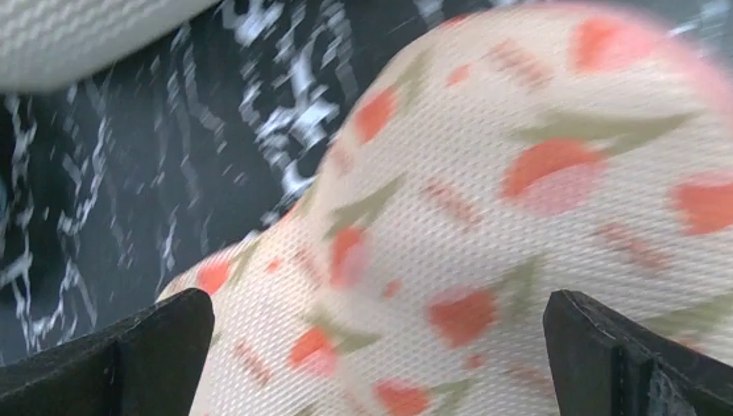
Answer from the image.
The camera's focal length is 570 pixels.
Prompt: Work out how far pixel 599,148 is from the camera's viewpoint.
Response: The camera sees pixel 599,148 at a depth of 160 millimeters.

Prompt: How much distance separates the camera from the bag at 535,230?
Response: The distance between the lens and the bag at 535,230 is 169 millimeters.

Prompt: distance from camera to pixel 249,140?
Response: Along the camera's viewing axis, pixel 249,140 is 284 millimeters out.

